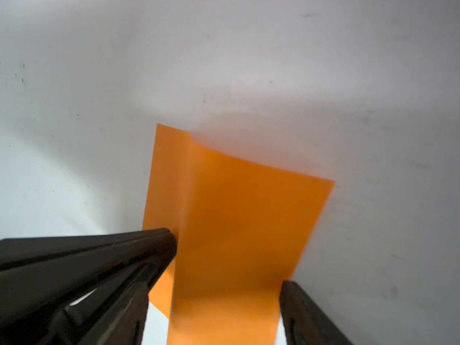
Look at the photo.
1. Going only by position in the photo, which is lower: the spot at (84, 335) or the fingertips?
The spot at (84, 335)
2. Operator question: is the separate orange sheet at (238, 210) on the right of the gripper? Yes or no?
Yes
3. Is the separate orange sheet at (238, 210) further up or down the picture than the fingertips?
Up
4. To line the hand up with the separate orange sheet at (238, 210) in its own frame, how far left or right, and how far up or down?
Right by 1.2 cm and up by 3.2 cm
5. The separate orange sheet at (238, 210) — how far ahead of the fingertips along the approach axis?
1.7 cm
